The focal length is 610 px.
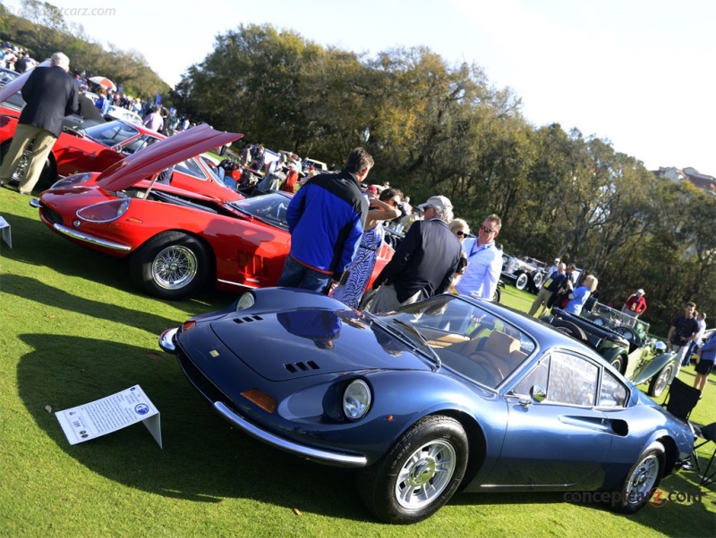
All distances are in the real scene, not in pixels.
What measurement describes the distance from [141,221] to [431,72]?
40.9 m

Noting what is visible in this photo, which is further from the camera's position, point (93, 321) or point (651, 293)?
point (651, 293)

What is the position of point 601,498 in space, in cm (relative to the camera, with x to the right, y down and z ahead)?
(197, 186, 492)

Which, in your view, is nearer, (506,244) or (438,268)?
(438,268)

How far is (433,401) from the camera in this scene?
3449 mm

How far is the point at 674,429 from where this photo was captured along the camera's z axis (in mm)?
5180

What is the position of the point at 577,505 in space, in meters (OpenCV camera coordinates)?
(1.78, 1.91, 4.92)

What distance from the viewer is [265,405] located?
10.9 ft

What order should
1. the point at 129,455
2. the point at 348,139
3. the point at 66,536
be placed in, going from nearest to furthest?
the point at 66,536 → the point at 129,455 → the point at 348,139

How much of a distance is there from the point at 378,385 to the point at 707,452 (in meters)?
6.59

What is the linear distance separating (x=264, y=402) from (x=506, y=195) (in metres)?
44.7

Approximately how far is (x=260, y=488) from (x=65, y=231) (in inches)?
150

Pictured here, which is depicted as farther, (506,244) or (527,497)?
(506,244)

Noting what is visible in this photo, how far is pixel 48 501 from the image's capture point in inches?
109

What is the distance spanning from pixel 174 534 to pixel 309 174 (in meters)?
25.4

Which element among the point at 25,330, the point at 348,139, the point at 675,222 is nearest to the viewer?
the point at 25,330

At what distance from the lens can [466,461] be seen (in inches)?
144

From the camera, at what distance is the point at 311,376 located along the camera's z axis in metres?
3.47

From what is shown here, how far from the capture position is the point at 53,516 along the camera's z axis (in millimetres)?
2668

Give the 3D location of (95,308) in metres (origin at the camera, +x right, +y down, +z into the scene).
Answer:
(-2.45, 0.37, 5.67)

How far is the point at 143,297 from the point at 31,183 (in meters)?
3.67

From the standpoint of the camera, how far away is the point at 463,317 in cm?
470

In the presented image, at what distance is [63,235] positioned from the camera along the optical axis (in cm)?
611
